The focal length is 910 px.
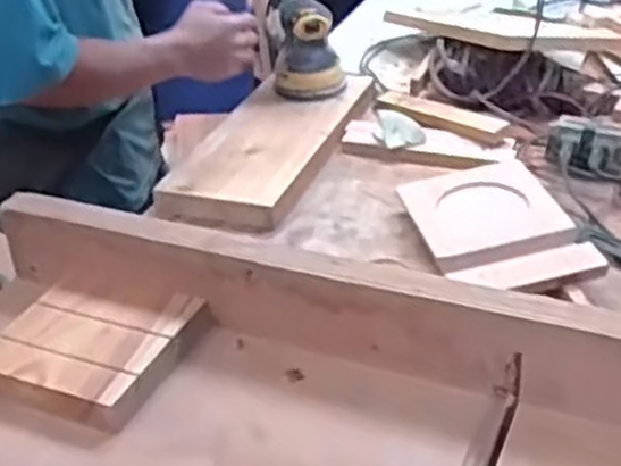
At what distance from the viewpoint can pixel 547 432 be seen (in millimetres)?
777

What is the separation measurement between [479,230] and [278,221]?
0.27 meters

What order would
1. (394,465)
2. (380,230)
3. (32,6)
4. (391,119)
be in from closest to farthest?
1. (394,465)
2. (32,6)
3. (380,230)
4. (391,119)

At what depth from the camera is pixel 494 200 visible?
111.4 cm

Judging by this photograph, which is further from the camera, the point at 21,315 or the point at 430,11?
the point at 430,11

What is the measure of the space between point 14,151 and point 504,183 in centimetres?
62.7

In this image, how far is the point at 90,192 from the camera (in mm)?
1334

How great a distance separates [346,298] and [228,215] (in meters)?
0.33

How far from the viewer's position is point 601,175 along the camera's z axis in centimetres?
121.5

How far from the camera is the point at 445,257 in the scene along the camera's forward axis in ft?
3.45

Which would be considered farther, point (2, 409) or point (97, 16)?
point (97, 16)

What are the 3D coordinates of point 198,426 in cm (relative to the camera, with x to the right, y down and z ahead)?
(-10.1, 17.3, 81.3)

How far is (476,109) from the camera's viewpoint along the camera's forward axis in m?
1.36

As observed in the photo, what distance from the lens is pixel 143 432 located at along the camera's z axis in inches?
31.89

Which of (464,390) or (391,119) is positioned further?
(391,119)

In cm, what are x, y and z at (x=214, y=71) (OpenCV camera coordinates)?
(-12.4, -20.8, 116.7)

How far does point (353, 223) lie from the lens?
1181mm

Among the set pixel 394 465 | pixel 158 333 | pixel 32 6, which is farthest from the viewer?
pixel 32 6

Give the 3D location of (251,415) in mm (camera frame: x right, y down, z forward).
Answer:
(-54, 166, 828)

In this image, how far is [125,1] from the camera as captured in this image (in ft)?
4.21

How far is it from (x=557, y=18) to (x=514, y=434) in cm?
107.8

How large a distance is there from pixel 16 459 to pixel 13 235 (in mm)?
334

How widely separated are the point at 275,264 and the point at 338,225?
0.31 m
